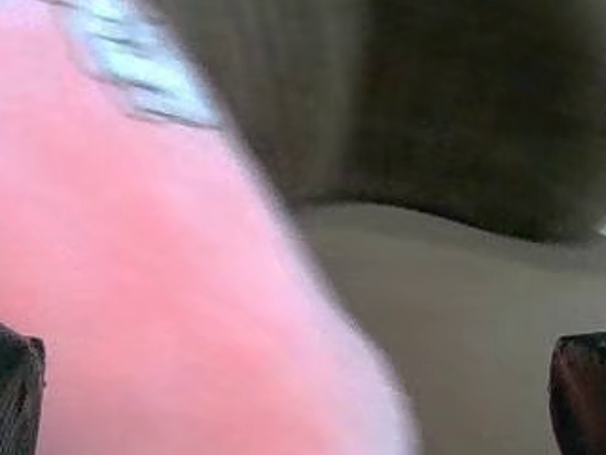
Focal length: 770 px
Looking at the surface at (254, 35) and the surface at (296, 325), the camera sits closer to the surface at (296, 325).
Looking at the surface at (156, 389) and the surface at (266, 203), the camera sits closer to the surface at (156, 389).
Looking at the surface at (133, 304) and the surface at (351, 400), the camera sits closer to the surface at (133, 304).
